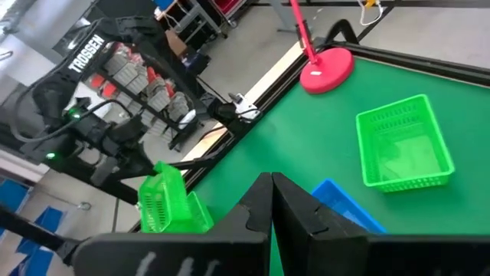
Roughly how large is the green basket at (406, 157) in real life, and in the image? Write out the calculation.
Real size ≈ 14.7 cm
Edge pixels: (387, 105), (413, 188)
Size in pixels = √((413 - 387)² + (188 - 105)²) = 87 px
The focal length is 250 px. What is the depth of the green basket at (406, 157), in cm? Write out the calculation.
Depth = focal length · real size / size in pixels = 250 · 14.7 / 87 = 42.2 cm
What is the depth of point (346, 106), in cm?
55.9
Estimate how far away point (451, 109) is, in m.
0.41
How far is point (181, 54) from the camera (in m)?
3.51
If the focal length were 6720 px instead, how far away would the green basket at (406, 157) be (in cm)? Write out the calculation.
Depth = focal length · real size / size in pixels = 6720 · 14.7 / 87 = 1135.4 cm
